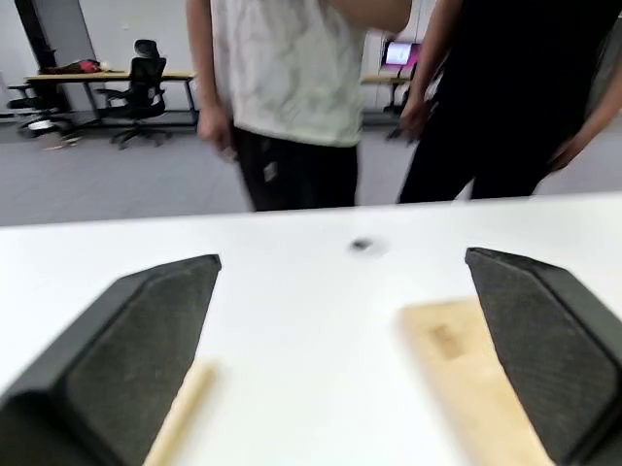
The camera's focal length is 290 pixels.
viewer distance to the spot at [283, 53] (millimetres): 622
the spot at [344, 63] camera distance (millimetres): 644
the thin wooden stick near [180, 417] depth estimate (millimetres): 258
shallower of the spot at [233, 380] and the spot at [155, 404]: spot at [155, 404]
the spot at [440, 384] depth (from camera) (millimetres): 293
